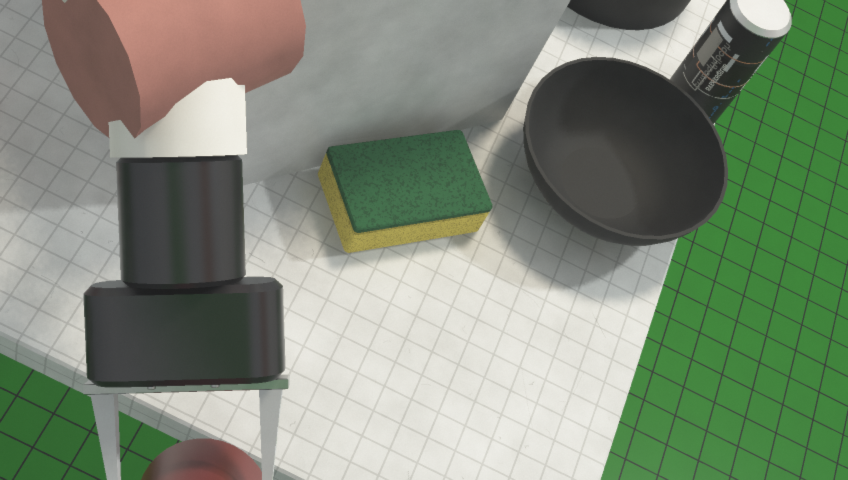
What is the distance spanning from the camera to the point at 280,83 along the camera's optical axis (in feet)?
2.901

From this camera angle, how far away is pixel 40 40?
3.277 feet

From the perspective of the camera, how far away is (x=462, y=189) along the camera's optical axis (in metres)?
0.995

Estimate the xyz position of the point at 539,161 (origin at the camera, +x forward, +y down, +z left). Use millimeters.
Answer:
(1058, -62, -91)

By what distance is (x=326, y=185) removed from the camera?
992mm

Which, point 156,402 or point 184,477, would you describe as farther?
point 156,402

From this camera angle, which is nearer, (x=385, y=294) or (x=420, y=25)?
(x=420, y=25)

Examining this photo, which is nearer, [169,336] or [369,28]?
[169,336]

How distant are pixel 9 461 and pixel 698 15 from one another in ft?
3.364

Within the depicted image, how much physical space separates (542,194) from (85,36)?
426 millimetres

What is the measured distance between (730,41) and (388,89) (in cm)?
28.4

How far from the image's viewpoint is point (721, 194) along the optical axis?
3.393ft

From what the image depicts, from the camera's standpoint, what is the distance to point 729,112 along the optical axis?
2356 millimetres

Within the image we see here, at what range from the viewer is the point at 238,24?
2.276 feet

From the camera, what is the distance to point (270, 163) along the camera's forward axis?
3.197ft

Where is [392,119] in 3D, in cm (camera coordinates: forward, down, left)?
(100.0, -9.0, 2.4)

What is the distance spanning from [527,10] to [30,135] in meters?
0.365
